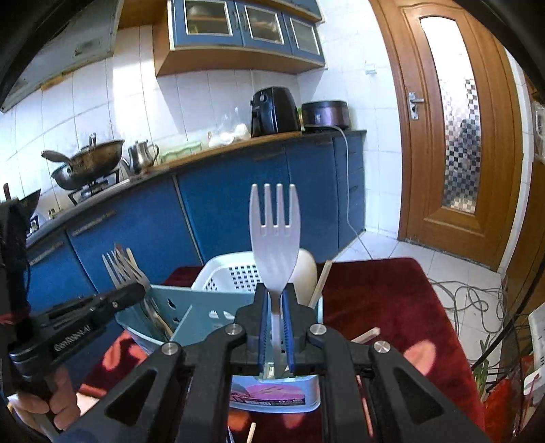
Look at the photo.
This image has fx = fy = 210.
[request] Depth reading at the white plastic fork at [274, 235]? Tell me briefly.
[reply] 12.4 centimeters from the camera.
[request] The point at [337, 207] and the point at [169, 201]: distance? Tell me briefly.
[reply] 94.5 centimeters
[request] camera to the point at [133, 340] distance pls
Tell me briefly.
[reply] I'd say 28.3 centimeters.
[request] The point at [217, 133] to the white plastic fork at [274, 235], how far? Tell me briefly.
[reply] approx 98.3 centimeters
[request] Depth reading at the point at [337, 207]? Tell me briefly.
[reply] I'd estimate 120.3 centimeters.
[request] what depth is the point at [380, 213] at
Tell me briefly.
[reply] The camera is 141.4 centimeters from the point at [380, 213].
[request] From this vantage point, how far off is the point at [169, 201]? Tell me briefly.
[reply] I'd estimate 57.0 centimeters.
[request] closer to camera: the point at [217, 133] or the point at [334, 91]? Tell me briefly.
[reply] the point at [217, 133]
